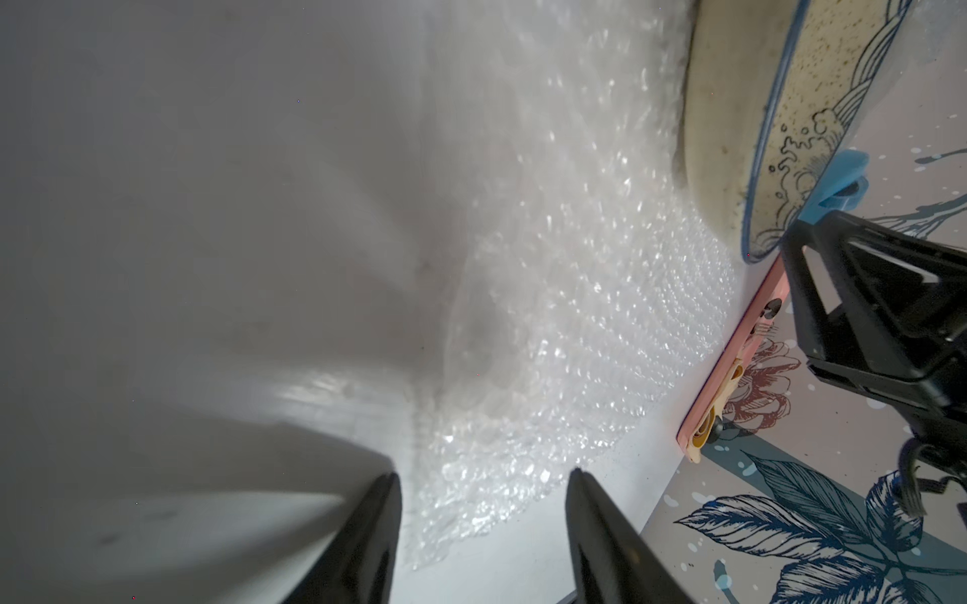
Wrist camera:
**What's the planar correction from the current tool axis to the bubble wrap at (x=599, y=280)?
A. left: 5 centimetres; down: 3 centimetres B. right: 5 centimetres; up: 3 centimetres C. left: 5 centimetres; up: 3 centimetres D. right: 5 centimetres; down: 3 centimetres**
B. right: 5 centimetres; up: 3 centimetres

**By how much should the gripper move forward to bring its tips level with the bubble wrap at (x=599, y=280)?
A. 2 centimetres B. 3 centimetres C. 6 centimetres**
C. 6 centimetres

